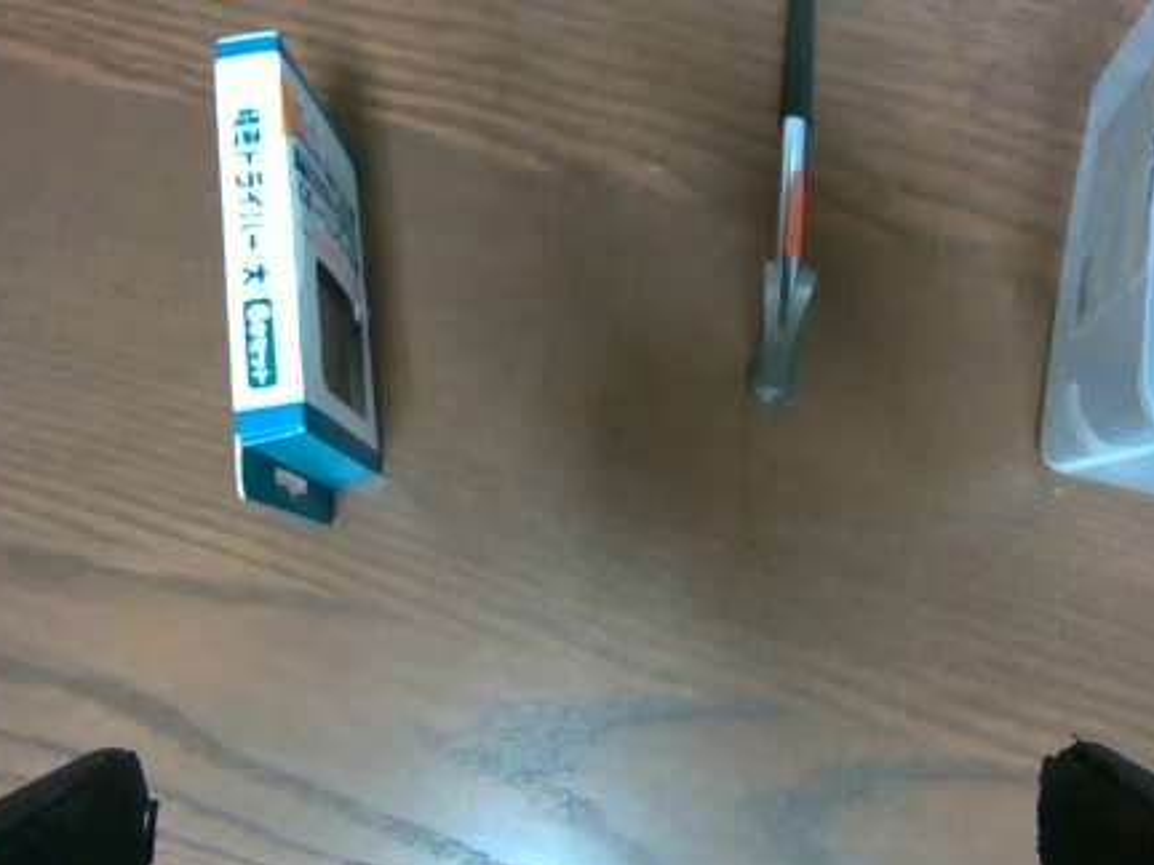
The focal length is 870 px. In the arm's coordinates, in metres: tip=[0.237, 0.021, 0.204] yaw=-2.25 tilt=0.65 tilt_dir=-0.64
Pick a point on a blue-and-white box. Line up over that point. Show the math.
Blue-and-white box: pixel (305, 425)
Spot straight below the gripper: (625, 693)
Error right in the picture ~ -0.091 m
Error up in the picture ~ 0.078 m
Picture right, in the arm's axes = (cos(yaw), sin(yaw)) = (cos(-2.25), sin(-2.25)) = (-0.628, -0.778)
Picture up, in the arm's axes = (-sin(yaw), cos(yaw)) = (0.778, -0.628)
Move = error right * picture right + error up * picture up = -0.091 * (-0.628, -0.778) + 0.078 * (0.778, -0.628) = (0.118, 0.022) m
Target = tip + move = (0.237, 0.021) + (0.118, 0.022) = (0.355, 0.043) m
Distance to move = sqrt(0.118**2 + 0.022**2) = 0.120 m
Lined up already (within 0.02 m)? 0.120 >= 0.02, so no
